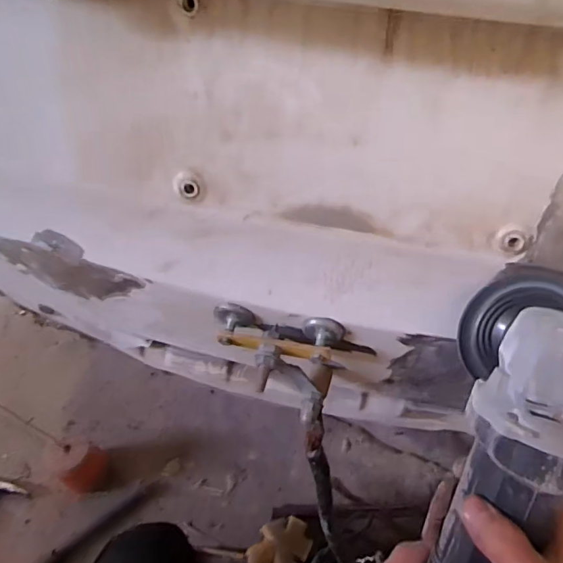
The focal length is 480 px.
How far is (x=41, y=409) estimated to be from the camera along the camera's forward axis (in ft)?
3.636

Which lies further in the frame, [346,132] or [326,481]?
[326,481]

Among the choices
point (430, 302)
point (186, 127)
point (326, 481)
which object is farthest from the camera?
point (326, 481)

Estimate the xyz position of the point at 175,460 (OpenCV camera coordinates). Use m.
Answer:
(-0.221, 0.374, 1.012)

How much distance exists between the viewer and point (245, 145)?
32.1 cm

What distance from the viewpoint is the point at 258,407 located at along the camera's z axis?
3.510ft

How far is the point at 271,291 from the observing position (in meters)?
0.392

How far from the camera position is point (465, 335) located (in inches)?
13.71

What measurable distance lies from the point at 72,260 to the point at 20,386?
34.16 inches

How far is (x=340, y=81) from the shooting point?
0.961 feet

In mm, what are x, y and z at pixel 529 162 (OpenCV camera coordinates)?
(152, -73, 298)

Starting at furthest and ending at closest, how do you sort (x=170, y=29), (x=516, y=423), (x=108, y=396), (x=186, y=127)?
(x=108, y=396) → (x=186, y=127) → (x=170, y=29) → (x=516, y=423)

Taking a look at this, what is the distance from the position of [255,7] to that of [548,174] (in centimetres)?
20.3

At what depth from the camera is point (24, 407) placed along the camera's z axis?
1.117 metres

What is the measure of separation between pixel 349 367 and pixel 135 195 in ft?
0.797

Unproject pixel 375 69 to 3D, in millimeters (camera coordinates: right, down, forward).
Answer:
(55, -125, 285)

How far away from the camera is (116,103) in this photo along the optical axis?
324mm

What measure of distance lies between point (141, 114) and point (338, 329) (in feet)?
0.715

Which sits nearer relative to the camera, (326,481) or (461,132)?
(461,132)

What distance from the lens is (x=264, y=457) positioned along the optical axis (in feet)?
3.288

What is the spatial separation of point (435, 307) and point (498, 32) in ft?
0.607

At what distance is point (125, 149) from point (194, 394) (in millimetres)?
840

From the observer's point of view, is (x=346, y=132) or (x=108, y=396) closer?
(x=346, y=132)
